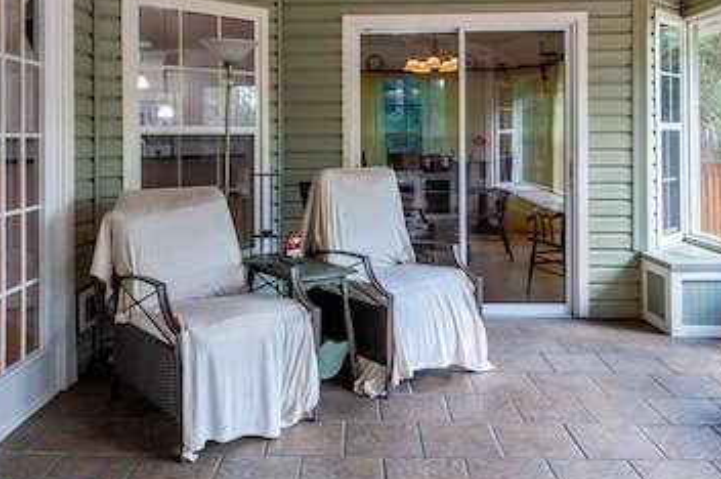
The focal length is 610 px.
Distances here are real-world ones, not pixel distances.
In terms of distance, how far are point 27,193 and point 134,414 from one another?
3.79ft

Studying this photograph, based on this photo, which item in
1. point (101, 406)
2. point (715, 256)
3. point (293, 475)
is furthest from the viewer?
point (715, 256)

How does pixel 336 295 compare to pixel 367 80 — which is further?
pixel 367 80

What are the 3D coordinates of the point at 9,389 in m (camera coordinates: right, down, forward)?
(-1.54, 0.65, 2.71)

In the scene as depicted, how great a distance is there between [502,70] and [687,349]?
219cm

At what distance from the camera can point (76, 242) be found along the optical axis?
324 centimetres

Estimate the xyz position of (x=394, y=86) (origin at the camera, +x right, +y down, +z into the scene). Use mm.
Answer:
(246, -1137, 4435)

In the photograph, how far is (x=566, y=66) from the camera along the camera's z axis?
4.43 metres

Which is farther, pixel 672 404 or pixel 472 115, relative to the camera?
pixel 472 115

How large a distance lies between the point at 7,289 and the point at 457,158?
301 cm

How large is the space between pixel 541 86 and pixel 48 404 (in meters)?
3.74

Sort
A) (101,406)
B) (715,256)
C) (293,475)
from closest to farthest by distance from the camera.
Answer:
(293,475) < (101,406) < (715,256)

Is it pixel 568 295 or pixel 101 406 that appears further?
pixel 568 295

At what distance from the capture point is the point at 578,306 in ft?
15.1

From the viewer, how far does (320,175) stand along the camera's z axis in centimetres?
362

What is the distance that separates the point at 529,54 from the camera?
4.45 metres

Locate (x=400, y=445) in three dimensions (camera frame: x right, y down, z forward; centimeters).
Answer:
(16, 85, 269)

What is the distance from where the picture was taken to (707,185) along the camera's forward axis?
4.72 meters

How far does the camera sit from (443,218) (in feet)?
15.0

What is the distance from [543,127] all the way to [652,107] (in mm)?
785

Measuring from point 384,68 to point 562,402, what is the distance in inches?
100

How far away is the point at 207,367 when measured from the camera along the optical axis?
2529 millimetres

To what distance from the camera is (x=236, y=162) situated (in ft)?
13.4
